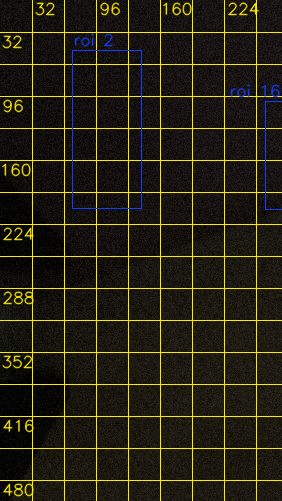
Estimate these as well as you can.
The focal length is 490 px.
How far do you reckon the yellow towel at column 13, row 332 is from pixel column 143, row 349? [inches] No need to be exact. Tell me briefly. roughly 1 inch
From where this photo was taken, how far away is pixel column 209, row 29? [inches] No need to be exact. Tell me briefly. Maybe 4 inches.
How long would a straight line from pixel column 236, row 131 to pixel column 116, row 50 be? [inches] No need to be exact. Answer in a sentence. The distance is about 1 inch.
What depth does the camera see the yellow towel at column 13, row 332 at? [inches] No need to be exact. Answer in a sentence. It's roughly 4 inches from the lens.
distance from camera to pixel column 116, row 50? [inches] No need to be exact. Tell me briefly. Around 4 inches.
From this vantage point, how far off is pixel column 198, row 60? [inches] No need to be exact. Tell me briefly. Maybe 4 inches.
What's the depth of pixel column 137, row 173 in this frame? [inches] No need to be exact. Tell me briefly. Looks like 4 inches.
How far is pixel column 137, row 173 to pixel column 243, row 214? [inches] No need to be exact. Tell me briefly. 1 inch or so.
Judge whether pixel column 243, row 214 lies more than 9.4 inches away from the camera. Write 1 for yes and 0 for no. 0
